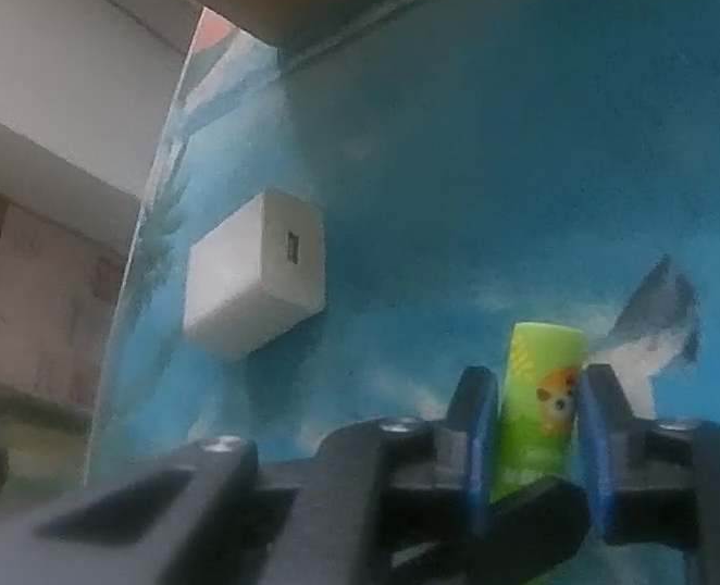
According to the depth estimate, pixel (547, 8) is 10 inches from the camera.
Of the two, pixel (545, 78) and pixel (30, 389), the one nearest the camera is pixel (545, 78).
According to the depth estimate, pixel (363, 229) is 11 inches from the camera.
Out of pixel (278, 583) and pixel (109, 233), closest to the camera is pixel (278, 583).
